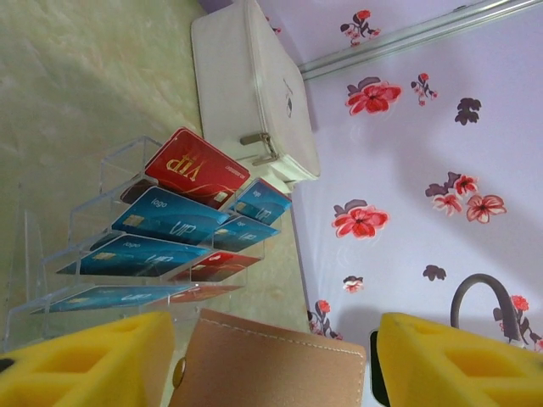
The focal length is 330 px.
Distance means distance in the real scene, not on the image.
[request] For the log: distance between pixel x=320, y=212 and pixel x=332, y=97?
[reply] About 0.268 metres
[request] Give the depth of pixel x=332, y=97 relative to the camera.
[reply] About 0.776 metres
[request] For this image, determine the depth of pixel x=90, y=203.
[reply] About 0.179 metres
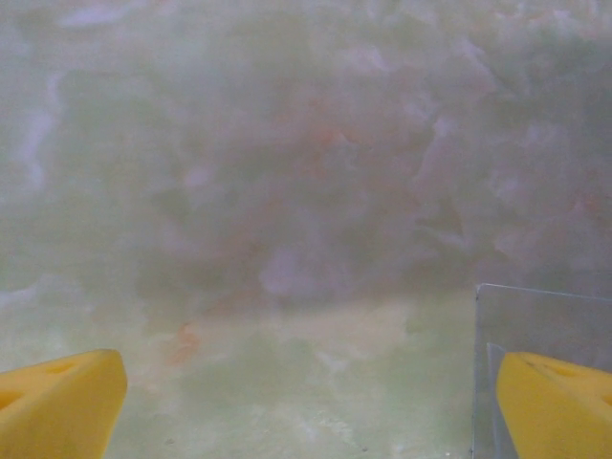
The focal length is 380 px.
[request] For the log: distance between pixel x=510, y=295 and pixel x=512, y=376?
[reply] About 0.072 metres
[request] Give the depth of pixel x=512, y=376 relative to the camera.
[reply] About 0.086 metres
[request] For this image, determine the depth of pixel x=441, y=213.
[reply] About 0.147 metres
